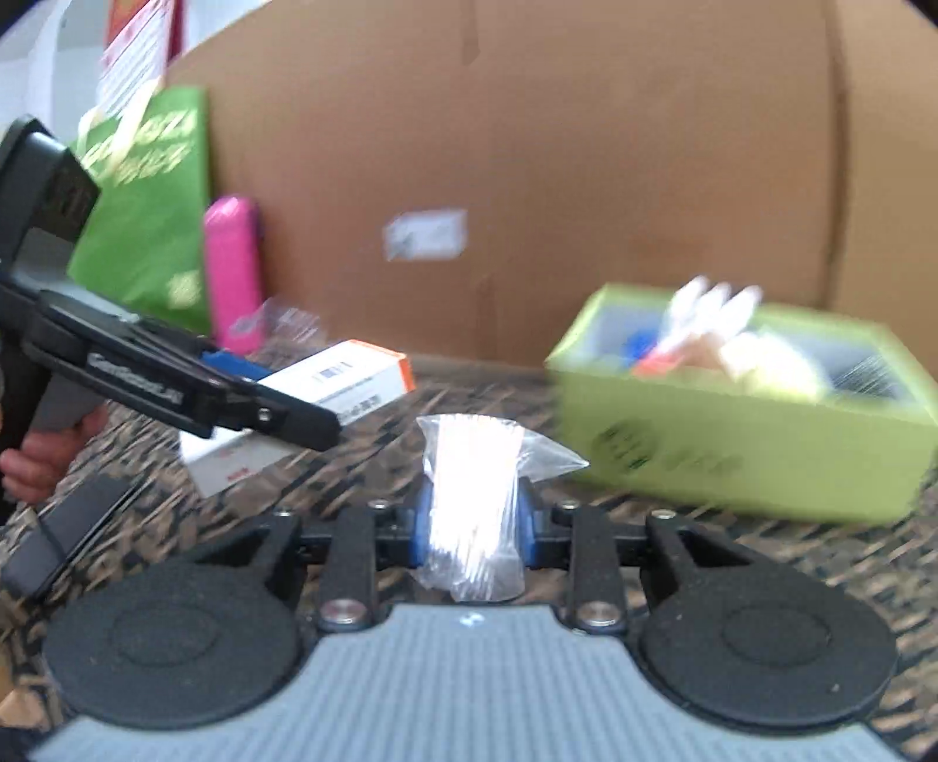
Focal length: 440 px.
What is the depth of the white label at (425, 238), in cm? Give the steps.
True size ≈ 4.9 cm
Endpoints: (425, 211), (425, 259)
Size in the image = 259 − 211 = 48 px
Depth = focal length × true size ÷ size in the image = 440 × 4.9 ÷ 48 = 44.9 cm
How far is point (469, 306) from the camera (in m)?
0.439
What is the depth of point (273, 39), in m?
0.371
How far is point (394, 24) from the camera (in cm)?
32.5
